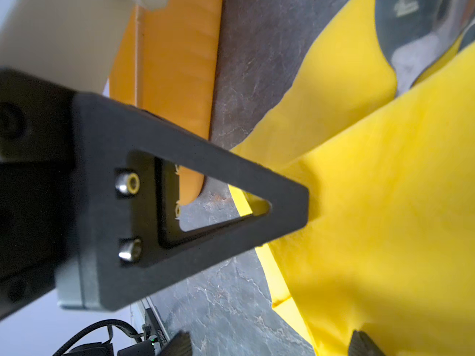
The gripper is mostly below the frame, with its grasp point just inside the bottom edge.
The camera sees the napkin at [446, 222] at a depth of 8.1 centimetres.
Per the wrist feed, pointing the jaws at the napkin at [446, 222] needs a move up.
The side offset from the fingertips to the napkin at [446, 222] works out to 6.0 centimetres to the right.
